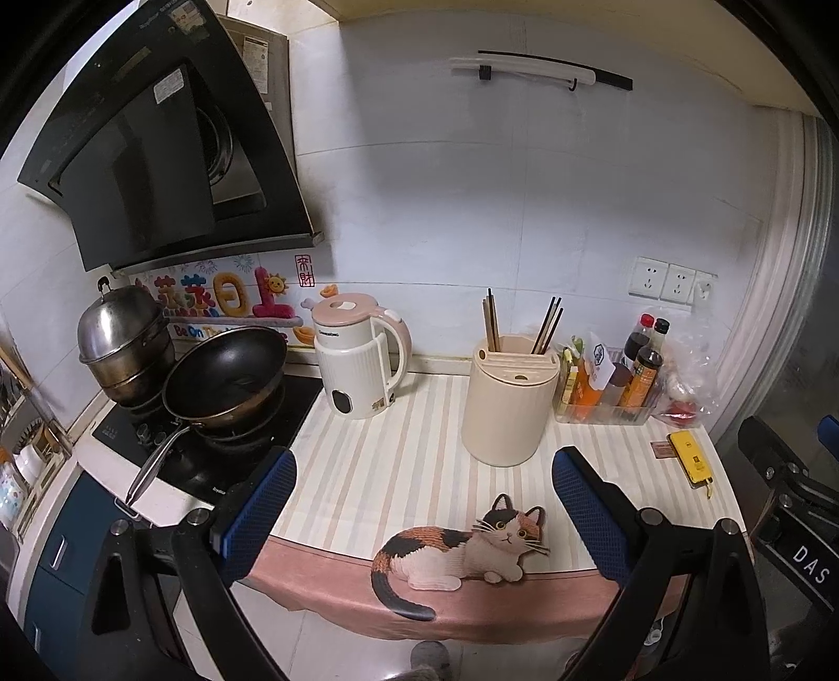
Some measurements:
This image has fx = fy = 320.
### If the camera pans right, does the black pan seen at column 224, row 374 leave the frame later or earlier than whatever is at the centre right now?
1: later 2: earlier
2

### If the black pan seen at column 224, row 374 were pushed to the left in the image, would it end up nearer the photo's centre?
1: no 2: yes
1

